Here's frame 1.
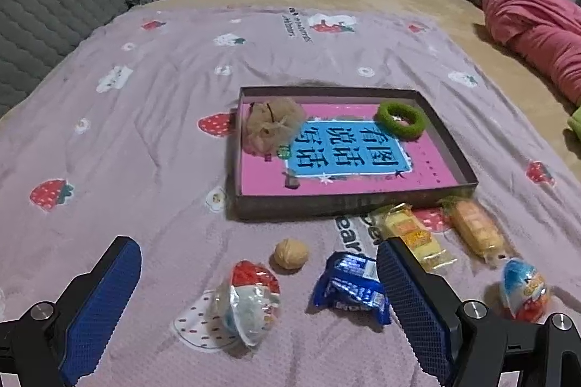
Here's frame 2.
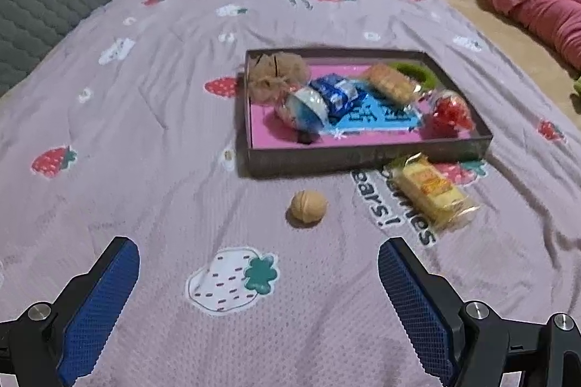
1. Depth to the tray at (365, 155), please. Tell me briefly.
Looks like 34.7 centimetres.
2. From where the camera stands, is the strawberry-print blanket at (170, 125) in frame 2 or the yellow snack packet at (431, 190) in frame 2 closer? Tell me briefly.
The yellow snack packet, it seems.
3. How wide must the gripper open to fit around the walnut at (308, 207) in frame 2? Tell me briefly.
Looks like 3.3 centimetres.
